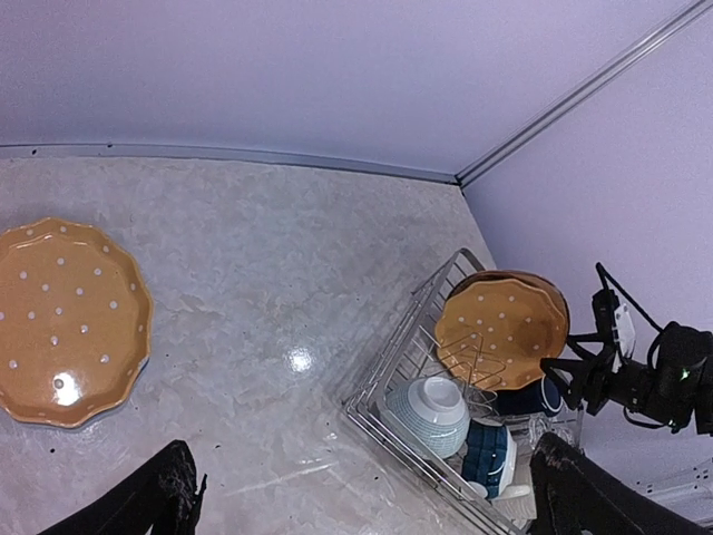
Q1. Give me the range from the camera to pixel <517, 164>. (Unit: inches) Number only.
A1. 33.8

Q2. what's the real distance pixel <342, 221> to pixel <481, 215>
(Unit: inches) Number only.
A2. 18.9

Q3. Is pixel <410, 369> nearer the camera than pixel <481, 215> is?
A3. yes

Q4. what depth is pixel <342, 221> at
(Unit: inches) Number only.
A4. 23.8

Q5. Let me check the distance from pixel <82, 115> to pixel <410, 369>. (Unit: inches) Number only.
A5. 21.9

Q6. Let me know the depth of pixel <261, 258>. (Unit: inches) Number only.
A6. 19.2

